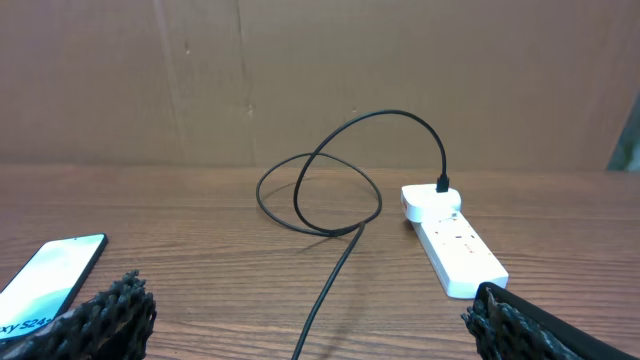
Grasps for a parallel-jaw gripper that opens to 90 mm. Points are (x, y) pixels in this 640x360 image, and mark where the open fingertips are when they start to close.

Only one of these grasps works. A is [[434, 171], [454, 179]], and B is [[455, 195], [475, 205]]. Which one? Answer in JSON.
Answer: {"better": "A", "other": "finger_hits_object"}

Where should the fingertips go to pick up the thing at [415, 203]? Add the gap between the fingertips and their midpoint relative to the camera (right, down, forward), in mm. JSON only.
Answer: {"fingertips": [[423, 170], [466, 181]], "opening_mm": 54, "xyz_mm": [159, -4, 406]}

